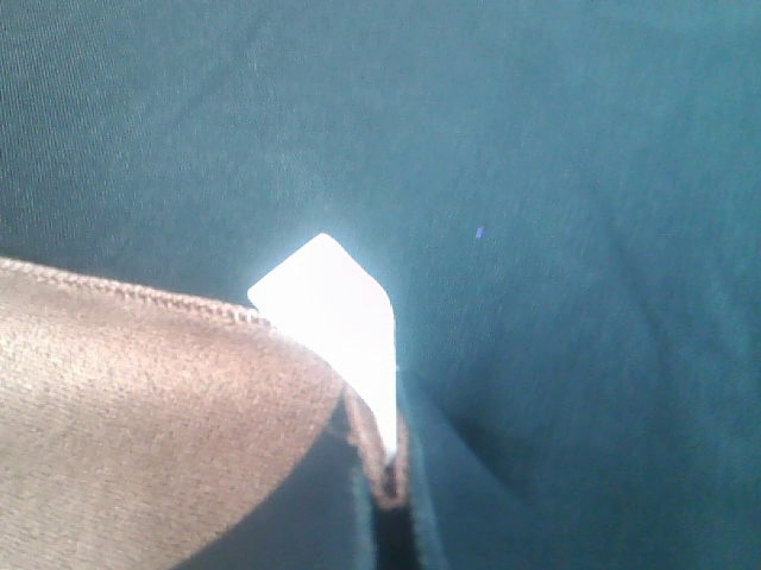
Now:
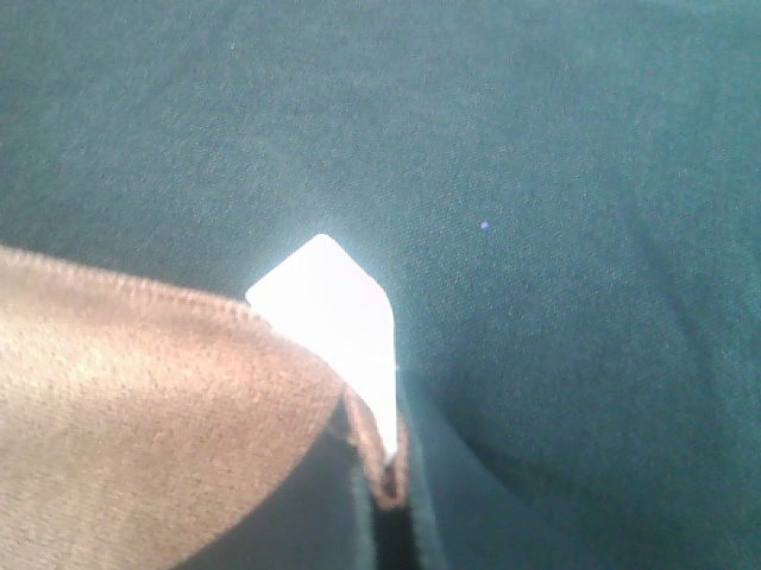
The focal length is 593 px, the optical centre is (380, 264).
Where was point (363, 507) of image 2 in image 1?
on the gripper
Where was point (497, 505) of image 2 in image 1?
on the gripper
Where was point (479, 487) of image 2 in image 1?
on the gripper
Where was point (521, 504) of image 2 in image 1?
on the gripper
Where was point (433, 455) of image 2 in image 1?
on the gripper
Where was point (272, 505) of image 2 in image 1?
on the gripper
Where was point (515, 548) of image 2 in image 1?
on the gripper
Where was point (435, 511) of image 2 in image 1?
on the gripper
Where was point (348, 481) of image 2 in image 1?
on the gripper
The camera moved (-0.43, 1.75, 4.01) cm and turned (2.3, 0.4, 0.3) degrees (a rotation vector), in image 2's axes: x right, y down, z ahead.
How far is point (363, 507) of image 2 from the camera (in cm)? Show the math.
Same point in image 1: it moves with the camera, so can't triangulate
Depth ≈ 7.2 cm
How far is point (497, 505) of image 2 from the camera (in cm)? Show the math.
Same point in image 1: it moves with the camera, so can't triangulate
Depth ≈ 7.3 cm
